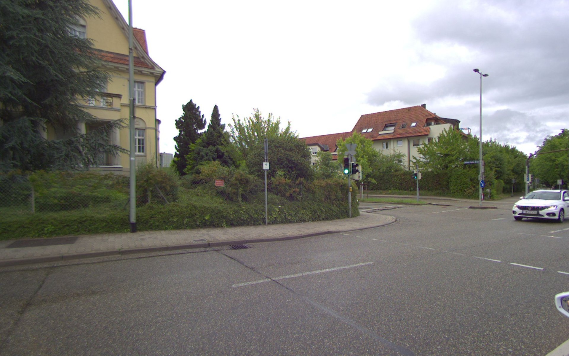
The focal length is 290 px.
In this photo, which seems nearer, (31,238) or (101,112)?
(31,238)

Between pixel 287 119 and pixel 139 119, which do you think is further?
pixel 139 119

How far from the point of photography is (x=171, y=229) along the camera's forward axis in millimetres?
8670

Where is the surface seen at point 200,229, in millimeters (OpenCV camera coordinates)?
(-2614, 1443, 8826)

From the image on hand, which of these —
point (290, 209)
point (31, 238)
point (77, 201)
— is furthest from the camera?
point (290, 209)

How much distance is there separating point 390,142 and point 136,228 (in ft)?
151

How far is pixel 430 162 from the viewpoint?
3704 centimetres

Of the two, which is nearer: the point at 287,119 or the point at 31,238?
the point at 31,238

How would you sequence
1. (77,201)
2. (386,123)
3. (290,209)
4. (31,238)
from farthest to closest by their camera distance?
(386,123)
(290,209)
(77,201)
(31,238)

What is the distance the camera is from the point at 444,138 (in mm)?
36545

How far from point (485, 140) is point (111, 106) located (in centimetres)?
5542

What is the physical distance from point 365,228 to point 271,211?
3.54 metres

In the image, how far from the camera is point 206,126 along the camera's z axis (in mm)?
20148

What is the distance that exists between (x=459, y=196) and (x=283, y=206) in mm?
30416

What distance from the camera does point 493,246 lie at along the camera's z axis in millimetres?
7332

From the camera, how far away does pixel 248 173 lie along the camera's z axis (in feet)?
38.8

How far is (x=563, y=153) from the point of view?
46715 mm

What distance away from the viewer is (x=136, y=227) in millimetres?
8516

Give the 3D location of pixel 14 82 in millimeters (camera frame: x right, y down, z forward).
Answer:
(-9027, -3095, 9684)

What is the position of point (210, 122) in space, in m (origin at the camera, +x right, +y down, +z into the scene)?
(-5.21, -3.77, 20.02)

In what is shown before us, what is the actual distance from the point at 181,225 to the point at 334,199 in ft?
24.4

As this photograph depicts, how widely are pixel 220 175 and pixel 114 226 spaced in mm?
4165

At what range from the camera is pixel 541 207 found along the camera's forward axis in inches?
535
